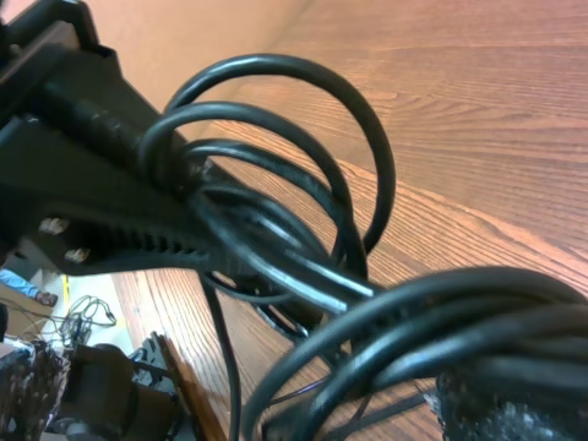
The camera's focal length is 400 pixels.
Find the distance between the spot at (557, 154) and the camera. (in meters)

0.387 meters.

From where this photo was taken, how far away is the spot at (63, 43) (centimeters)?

12.4 centimeters.

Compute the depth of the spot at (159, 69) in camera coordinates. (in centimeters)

84.5 centimeters.

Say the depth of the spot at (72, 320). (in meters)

2.815 meters.

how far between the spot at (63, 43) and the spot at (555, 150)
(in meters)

0.415 meters.

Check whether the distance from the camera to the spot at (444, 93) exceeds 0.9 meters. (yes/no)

No.

